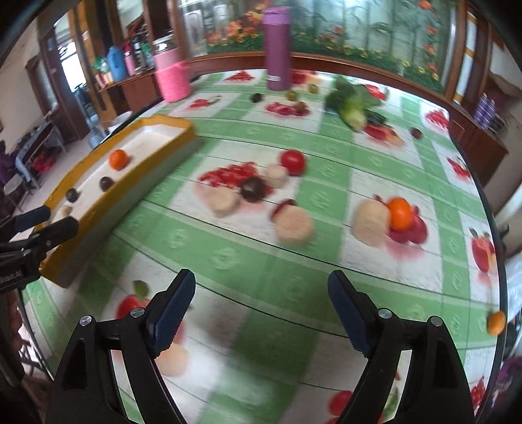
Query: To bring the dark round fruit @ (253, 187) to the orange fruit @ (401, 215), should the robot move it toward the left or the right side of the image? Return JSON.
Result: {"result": "right"}
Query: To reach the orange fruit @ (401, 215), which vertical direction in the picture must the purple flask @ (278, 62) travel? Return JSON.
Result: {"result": "down"}
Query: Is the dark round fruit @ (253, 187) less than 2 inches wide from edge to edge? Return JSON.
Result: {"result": true}
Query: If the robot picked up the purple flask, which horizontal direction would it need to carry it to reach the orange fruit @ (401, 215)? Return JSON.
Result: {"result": "right"}
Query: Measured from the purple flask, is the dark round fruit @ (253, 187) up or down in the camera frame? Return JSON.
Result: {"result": "down"}
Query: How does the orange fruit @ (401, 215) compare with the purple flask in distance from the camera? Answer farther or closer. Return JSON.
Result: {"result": "closer"}
